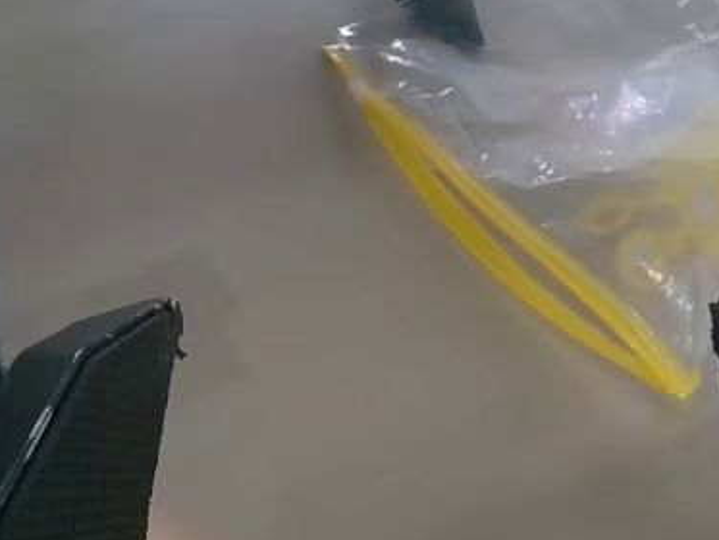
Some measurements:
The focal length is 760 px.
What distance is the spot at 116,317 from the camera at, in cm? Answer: 9.4 cm.
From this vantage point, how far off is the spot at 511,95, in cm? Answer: 31.3 cm.
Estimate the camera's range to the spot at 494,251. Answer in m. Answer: 0.260 m.
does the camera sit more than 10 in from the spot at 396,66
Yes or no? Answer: Yes.
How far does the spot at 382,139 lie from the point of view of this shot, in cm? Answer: 30.3 cm.
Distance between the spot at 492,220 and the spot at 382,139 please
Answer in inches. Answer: 2.5 in.
